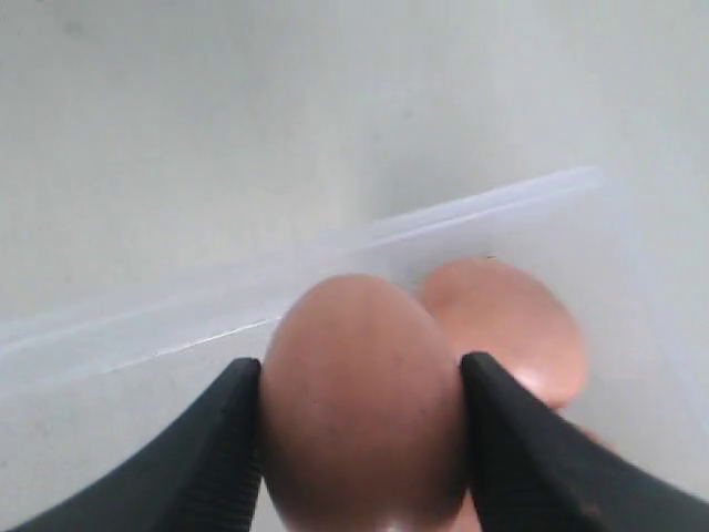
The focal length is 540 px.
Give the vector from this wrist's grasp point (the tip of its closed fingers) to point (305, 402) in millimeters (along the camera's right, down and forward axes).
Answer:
(-9, -7, -28)

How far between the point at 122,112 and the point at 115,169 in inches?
0.90

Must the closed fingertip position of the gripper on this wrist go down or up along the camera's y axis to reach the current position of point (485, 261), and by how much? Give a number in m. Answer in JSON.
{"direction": "up", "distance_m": 0.028}

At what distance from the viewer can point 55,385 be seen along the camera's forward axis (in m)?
0.18

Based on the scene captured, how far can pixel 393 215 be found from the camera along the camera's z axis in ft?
0.71

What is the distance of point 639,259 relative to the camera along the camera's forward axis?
233 millimetres

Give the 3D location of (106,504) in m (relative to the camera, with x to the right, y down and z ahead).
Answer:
(-0.030, 0.032, 0.067)

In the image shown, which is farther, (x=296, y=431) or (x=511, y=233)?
(x=511, y=233)

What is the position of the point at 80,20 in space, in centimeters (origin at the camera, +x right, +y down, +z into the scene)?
(-10.6, -8.7, 21.4)

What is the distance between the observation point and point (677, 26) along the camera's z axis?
270 millimetres

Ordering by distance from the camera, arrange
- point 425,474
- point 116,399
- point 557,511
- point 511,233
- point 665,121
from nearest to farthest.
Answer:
point 557,511
point 425,474
point 116,399
point 511,233
point 665,121

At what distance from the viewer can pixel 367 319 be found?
0.10 m

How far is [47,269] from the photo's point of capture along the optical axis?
190 mm

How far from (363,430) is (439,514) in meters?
0.02

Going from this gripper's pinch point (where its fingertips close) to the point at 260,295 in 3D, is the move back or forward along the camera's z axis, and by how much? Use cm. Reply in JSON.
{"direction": "forward", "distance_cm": 8.0}

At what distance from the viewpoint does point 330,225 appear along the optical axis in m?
0.21

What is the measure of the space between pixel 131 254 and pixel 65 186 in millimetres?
34

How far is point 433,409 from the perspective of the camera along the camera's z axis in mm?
92

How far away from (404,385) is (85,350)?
0.14 meters

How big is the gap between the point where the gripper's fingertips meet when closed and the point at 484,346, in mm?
56

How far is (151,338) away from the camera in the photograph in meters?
0.19

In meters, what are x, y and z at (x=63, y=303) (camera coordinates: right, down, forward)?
(-0.098, 0.020, 0.188)

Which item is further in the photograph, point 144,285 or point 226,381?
point 144,285

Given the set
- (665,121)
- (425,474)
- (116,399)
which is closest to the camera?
(425,474)

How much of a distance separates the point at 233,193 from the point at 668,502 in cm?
17.4

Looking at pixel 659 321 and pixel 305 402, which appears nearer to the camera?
pixel 305 402

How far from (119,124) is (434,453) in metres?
0.17
